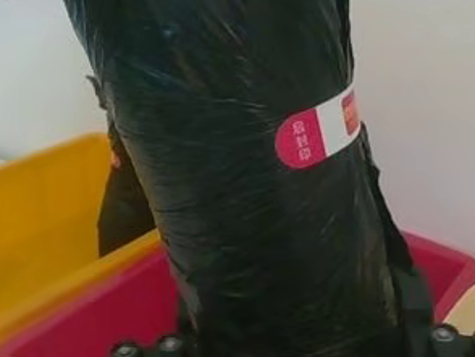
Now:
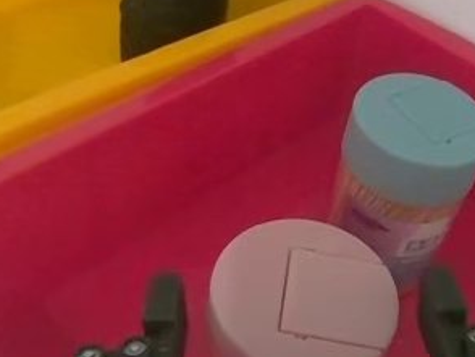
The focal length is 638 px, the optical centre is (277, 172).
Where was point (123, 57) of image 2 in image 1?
[102, 254]
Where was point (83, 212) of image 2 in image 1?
[103, 343]
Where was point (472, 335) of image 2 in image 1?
on the gripper
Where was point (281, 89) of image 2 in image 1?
hidden
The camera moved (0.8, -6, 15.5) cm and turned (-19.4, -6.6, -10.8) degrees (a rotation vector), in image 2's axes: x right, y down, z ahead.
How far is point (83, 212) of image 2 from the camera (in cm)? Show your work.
Match in image 1: (103, 343)
Lens distortion: small
Without the rotation = (103, 343) rotated by (19.4, 6.6, 10.8) degrees = (176, 96)
Parallax in y = 96 − 212 = -116 px
Pixels from centre = 96 − 172 = -76 px
Depth = (focal length × move down − pixels from centre × move ahead) ÷ parallax = (638 × (-6) − (-76) × 15.5) ÷ (-116) = (-3828 − (-1178)) ÷ (-116) = -2650 ÷ (-116) = 22.8 cm
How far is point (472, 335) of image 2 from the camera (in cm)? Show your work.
Match in image 1: it moves with the camera, so can't triangulate
Depth ≈ 15.1 cm
